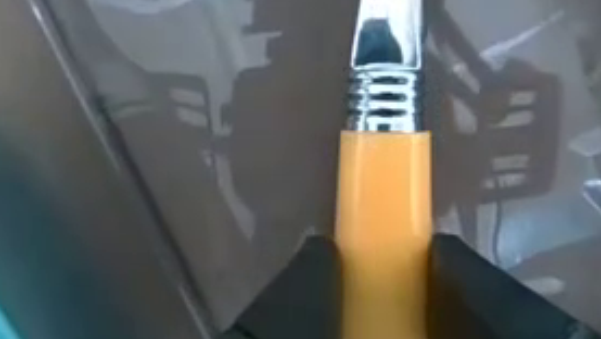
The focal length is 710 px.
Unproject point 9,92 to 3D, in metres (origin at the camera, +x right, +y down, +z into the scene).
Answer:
(-0.066, -0.018, 0.160)

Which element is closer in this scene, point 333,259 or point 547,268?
point 333,259

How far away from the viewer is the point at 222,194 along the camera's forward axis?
0.531 feet

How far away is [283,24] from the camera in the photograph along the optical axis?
0.154 m

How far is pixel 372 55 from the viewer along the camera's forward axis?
102 mm

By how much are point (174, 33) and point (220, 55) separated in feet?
0.036

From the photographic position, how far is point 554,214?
0.161 m

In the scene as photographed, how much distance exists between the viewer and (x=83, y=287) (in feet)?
0.548

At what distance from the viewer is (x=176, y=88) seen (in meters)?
0.157

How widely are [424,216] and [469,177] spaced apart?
0.062 meters

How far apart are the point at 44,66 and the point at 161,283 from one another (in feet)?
0.185

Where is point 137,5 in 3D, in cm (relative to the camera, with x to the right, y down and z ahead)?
(-3.6, -3.6, 15.4)

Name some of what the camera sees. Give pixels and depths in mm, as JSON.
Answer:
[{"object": "orange-handled spoon", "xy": [385, 183], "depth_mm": 99}]

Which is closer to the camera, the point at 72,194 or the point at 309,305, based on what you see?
the point at 309,305

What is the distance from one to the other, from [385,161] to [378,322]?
22 millimetres

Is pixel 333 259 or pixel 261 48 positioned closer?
pixel 333 259

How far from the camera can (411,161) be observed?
0.328ft

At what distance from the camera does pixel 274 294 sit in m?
0.084
